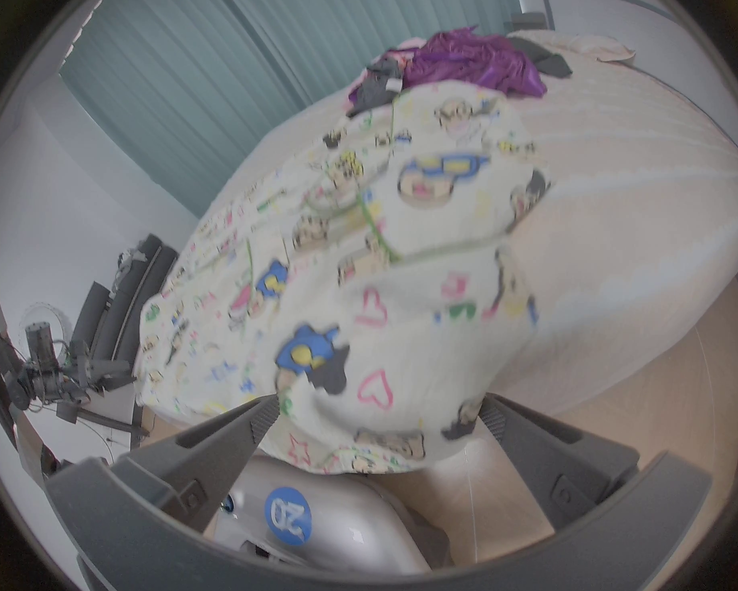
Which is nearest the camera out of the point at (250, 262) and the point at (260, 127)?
The point at (250, 262).
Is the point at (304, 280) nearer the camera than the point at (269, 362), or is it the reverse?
The point at (269, 362).
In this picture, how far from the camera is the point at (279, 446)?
0.106 meters.
